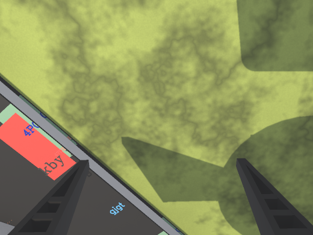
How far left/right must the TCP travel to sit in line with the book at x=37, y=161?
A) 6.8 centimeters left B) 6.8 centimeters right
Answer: A)
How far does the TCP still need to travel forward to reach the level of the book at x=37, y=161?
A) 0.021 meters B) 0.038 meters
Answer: A)
